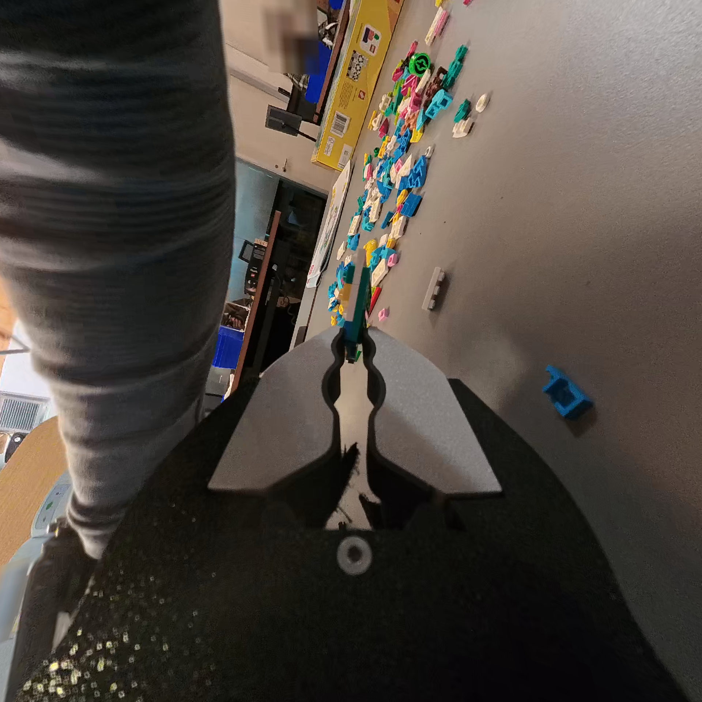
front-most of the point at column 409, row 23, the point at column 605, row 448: The point at column 605, row 448.
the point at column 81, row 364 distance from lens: 13.6cm.
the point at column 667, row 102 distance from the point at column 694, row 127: 1.4cm.
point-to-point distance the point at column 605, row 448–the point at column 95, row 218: 18.8cm.
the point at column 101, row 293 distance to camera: 12.5cm.
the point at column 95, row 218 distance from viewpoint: 11.5cm.
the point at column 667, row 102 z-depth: 8.4cm.
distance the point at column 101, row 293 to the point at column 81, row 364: 3.7cm.
